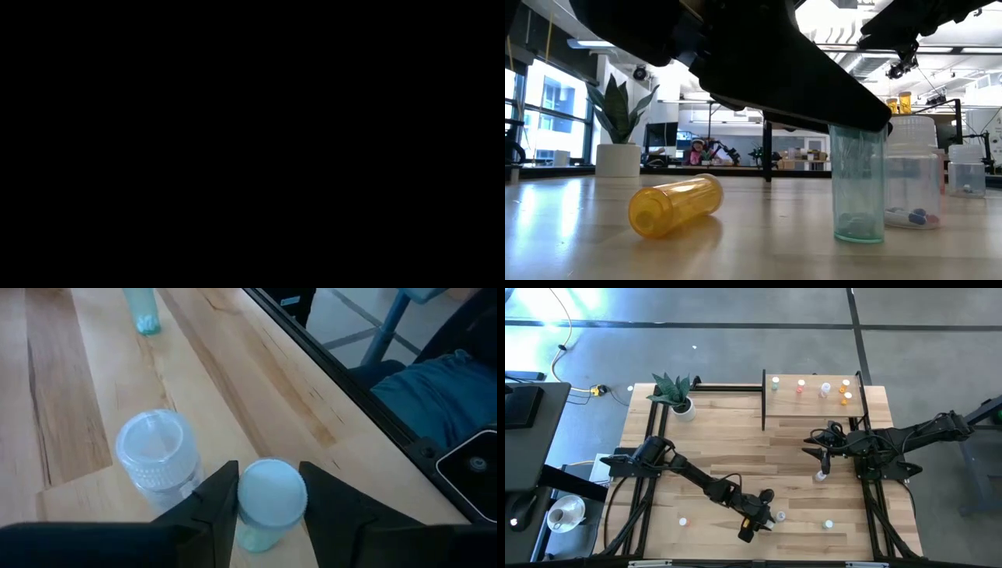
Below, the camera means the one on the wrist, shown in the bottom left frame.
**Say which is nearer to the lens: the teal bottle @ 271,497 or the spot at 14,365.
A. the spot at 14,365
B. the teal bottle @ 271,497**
B

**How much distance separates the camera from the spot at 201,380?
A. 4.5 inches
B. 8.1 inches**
B

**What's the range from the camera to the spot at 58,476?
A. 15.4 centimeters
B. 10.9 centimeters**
A

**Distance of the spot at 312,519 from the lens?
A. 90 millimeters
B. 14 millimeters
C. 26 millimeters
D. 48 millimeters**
A

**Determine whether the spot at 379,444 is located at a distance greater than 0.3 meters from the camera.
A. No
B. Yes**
A

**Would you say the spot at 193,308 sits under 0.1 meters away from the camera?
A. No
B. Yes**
A

